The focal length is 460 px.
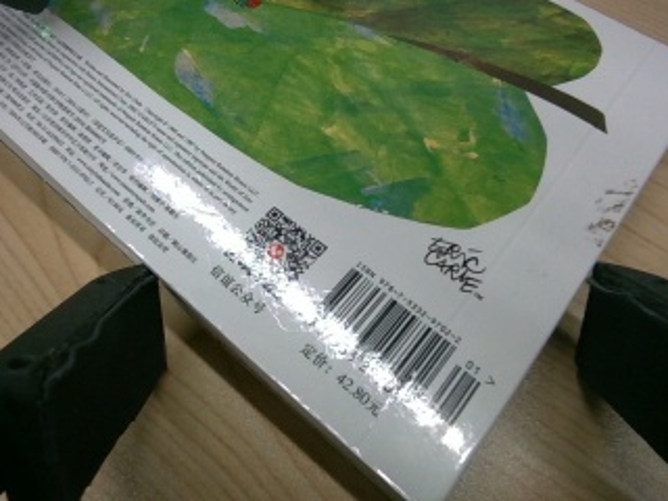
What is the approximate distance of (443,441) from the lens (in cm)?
6.6

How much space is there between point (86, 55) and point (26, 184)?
0.136ft

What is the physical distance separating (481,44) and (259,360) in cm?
9.8

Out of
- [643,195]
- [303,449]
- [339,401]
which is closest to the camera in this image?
[339,401]

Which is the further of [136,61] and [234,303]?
[136,61]

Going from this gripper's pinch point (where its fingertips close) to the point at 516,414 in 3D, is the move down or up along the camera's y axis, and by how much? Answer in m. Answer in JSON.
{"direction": "down", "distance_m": 0.026}

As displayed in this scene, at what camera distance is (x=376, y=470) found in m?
0.06

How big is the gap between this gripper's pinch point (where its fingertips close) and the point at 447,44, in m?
0.06

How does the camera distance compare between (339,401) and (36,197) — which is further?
(36,197)

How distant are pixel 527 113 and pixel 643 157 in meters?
0.03

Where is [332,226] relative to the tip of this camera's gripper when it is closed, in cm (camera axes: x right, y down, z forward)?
(-0.8, -1.1, -3.2)

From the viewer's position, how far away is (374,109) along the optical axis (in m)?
0.09

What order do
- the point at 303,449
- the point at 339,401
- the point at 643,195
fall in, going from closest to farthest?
1. the point at 339,401
2. the point at 303,449
3. the point at 643,195

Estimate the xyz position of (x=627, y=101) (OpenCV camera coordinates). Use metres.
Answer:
(0.073, -0.037, 0.113)

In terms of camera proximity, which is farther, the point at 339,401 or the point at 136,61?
the point at 136,61

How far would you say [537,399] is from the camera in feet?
0.30

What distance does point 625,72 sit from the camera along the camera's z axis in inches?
4.65

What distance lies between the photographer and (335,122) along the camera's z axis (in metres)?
0.09

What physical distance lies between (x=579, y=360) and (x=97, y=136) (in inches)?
4.50

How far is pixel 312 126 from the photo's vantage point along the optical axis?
0.299 ft

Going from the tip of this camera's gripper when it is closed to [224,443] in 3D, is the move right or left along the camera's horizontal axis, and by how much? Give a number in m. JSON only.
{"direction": "left", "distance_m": 0.029}

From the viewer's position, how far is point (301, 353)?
0.07 metres

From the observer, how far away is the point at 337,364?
0.07m

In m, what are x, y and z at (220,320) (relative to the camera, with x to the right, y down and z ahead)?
(-0.019, 0.012, 0.075)

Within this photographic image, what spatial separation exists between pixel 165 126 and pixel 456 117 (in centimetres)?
6.4

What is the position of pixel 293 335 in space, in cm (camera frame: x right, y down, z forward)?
(-0.6, 1.3, 7.2)

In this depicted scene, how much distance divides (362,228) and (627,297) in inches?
1.70
